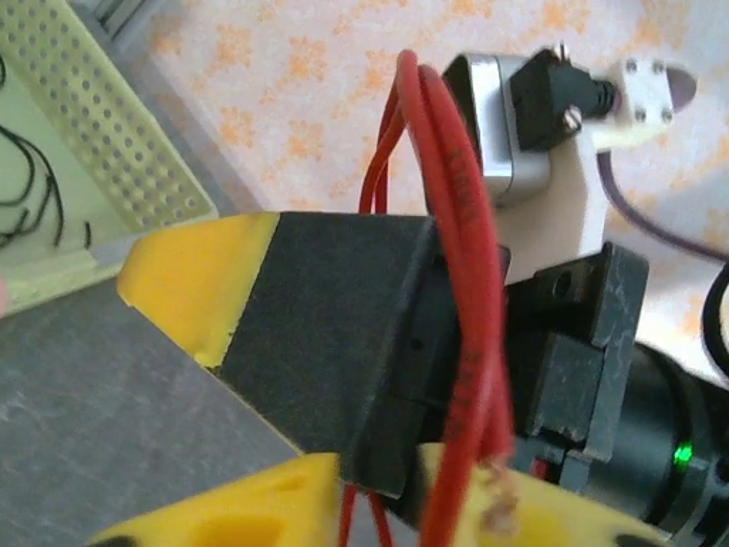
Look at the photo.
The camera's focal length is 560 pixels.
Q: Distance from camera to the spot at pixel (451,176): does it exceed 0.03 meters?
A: yes
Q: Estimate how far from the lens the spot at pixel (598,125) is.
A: ~15.9 centimeters
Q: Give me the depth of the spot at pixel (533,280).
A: ~13.2 centimeters
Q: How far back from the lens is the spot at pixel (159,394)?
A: ~42.2 centimeters
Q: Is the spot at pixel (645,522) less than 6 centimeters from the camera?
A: no
